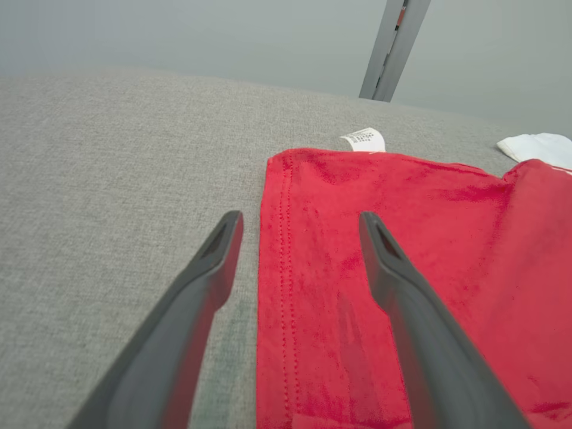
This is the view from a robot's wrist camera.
Where in the image can you see the red cloth? (Use "n/a" if it's out of view.)
446,250
What's the distance between the spot at 271,354 and the spot at 408,356?
~2.8 inches
